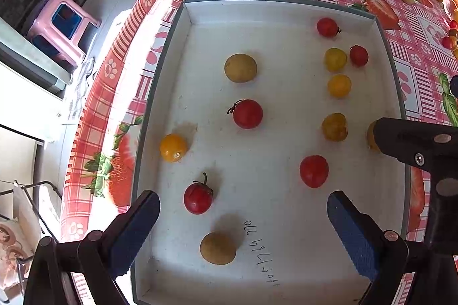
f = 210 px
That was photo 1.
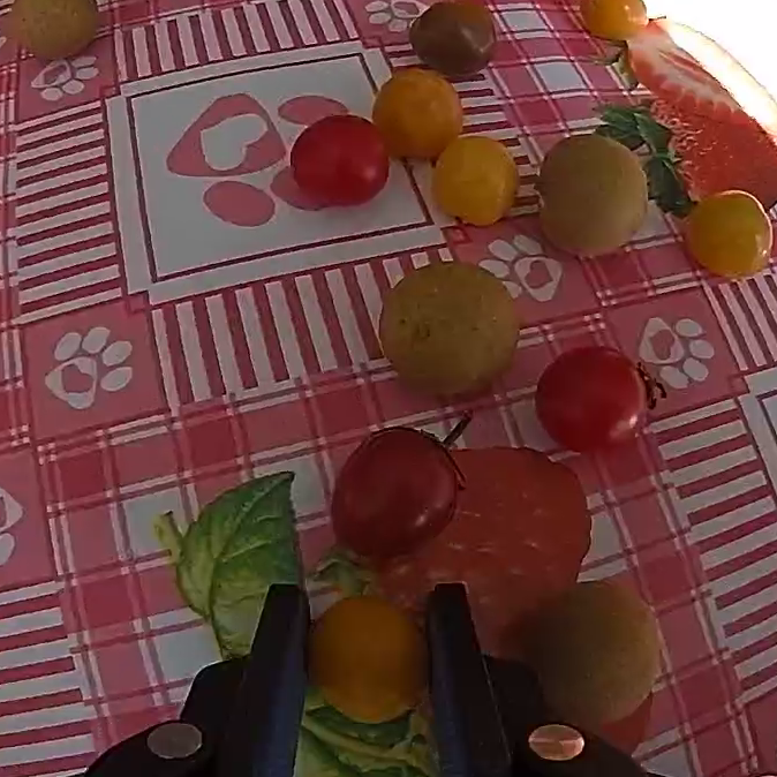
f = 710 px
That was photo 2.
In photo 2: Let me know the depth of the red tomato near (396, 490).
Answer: Maybe 0.122 meters.
